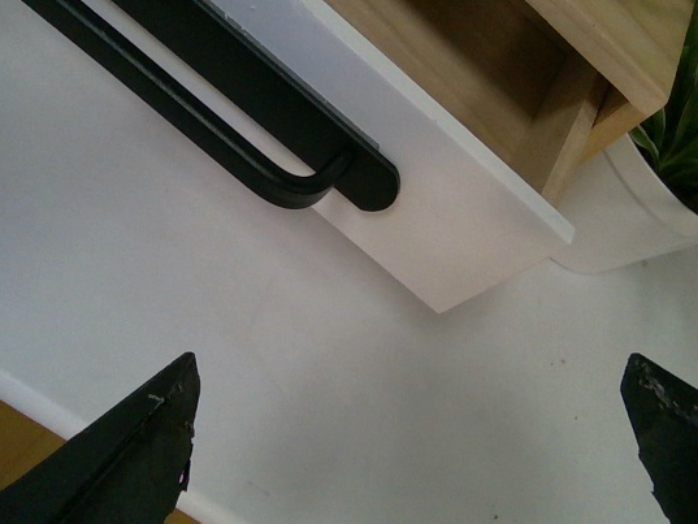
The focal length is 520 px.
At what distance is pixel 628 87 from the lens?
0.223 meters

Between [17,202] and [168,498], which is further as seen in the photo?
[17,202]

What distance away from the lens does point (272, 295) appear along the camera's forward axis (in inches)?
13.35

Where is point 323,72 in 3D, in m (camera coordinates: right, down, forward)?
(-0.009, -0.066, 0.178)

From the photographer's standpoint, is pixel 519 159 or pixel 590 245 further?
pixel 590 245

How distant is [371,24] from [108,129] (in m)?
0.184

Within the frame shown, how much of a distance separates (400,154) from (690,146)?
309mm

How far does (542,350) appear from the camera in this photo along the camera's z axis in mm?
420

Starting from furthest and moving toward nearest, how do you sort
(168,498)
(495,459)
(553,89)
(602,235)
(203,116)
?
(602,235) > (495,459) > (553,89) > (203,116) > (168,498)

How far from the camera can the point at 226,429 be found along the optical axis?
29.5 centimetres

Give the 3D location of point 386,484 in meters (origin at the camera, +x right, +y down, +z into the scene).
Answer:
(0.023, 0.137, 0.320)

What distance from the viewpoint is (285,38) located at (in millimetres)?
176

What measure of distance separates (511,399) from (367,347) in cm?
12.3

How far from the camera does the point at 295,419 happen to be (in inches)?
12.33

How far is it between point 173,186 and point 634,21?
10.93 inches

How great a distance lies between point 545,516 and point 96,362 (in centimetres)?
30.9

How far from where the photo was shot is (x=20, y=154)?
30.8 cm

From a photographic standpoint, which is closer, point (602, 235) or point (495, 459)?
point (495, 459)

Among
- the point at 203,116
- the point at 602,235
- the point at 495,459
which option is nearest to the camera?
the point at 203,116

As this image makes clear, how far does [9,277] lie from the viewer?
279 mm

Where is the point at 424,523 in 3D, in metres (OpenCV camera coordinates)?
(0.047, 0.161, 0.320)

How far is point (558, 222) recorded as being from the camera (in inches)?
6.93

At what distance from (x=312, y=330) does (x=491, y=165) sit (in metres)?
0.199
